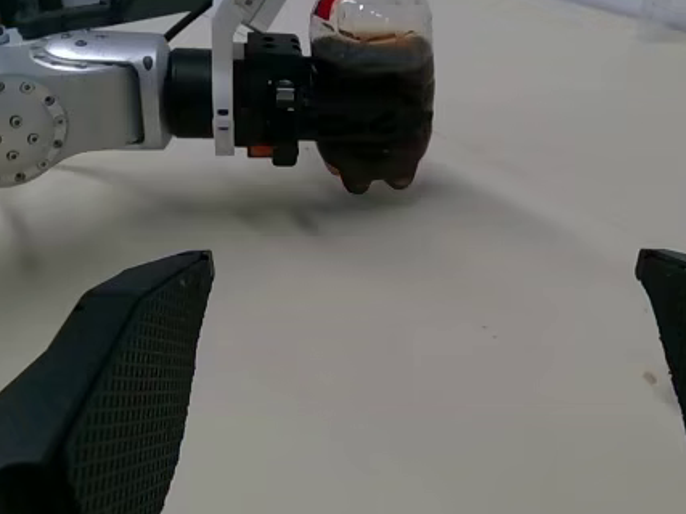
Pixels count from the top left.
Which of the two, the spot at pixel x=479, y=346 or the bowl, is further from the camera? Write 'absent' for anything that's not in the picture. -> absent
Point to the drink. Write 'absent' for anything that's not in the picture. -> x=373, y=106
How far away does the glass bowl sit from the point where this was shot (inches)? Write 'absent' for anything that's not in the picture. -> absent
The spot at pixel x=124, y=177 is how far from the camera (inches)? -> 15.5 in.
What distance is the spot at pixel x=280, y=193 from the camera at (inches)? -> 15.0 in.
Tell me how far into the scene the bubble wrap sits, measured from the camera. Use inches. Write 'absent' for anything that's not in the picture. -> absent
